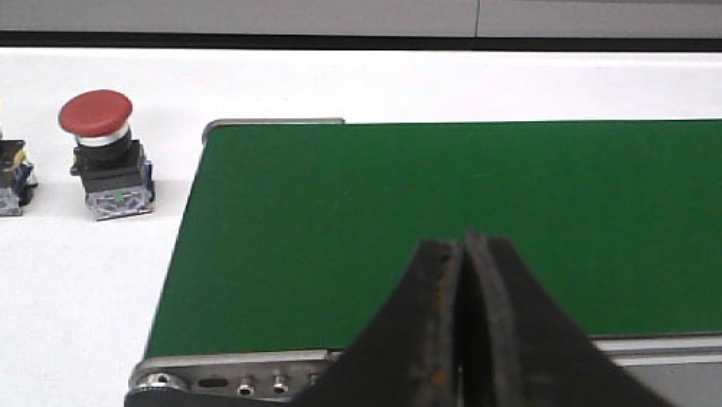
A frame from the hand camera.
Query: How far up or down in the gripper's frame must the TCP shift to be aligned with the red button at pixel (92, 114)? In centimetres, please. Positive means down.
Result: 6.5
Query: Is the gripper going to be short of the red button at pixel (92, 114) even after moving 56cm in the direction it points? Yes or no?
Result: No
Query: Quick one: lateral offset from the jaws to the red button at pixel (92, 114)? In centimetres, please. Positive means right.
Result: -20.3
